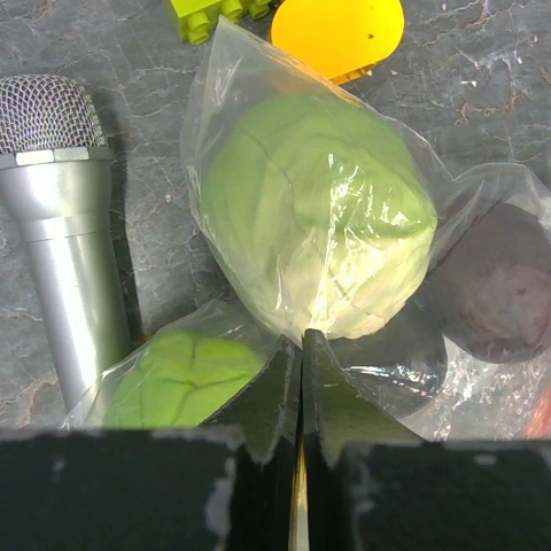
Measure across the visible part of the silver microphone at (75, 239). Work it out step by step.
Real size ≈ 12.0 cm
Endpoints: (23, 76), (115, 363)
Size in pixels = √((115 − 23)² + (363 − 76)²) = 301 px
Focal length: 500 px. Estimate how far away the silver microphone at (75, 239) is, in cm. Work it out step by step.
Depth = focal length × real size / size in pixels = 500 × 12.0 / 301 = 19.9 cm
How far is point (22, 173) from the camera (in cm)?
18.5
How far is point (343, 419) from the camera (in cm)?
8.2
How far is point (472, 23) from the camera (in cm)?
26.7
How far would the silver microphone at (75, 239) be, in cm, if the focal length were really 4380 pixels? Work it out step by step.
Depth = focal length × real size / size in pixels = 4380 × 12.0 / 301 = 174.6 cm
